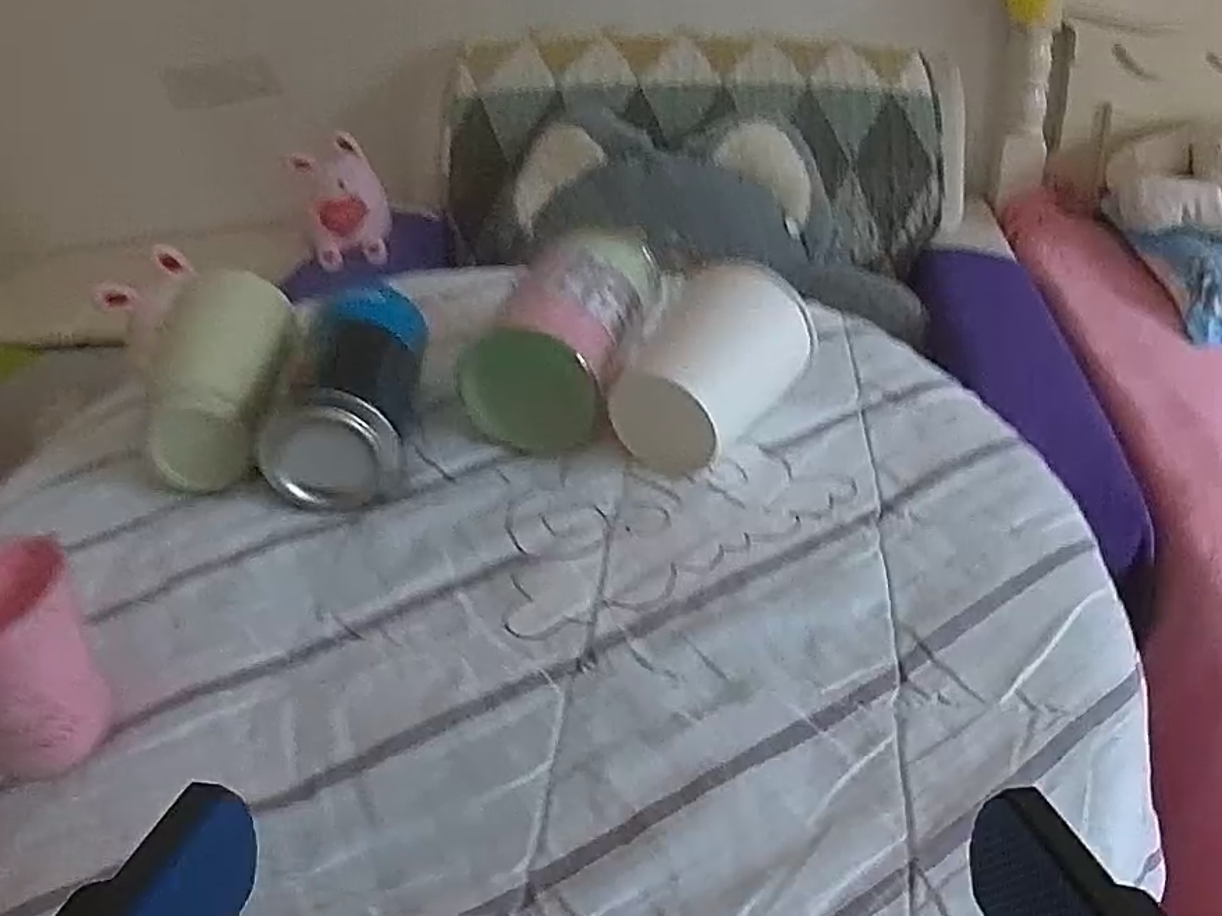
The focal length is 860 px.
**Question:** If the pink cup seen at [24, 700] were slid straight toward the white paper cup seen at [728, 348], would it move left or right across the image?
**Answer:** Right.

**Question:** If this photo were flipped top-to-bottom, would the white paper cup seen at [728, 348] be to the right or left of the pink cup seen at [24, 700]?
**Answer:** Right.

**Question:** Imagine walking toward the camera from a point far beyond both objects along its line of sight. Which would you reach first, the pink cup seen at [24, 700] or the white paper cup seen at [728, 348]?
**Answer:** The white paper cup.

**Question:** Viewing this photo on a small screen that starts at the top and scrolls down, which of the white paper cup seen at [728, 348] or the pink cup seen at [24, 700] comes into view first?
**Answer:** The white paper cup.

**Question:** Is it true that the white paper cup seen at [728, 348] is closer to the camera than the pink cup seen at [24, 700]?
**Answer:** No.

